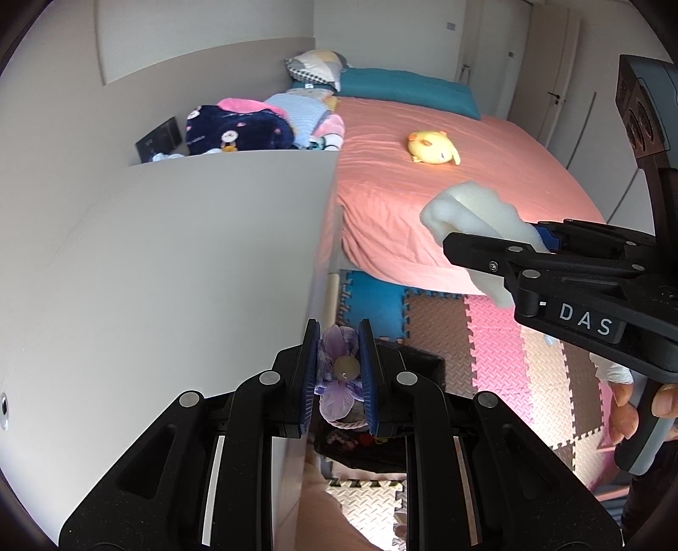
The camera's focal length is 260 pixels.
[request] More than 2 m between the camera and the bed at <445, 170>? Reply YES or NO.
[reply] NO
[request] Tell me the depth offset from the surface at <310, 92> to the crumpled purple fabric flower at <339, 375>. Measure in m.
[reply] -1.220
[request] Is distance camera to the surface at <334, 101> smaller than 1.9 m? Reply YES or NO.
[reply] YES
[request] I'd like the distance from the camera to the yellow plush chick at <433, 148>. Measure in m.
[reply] 0.913
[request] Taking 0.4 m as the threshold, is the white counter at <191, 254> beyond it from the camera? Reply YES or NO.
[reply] NO
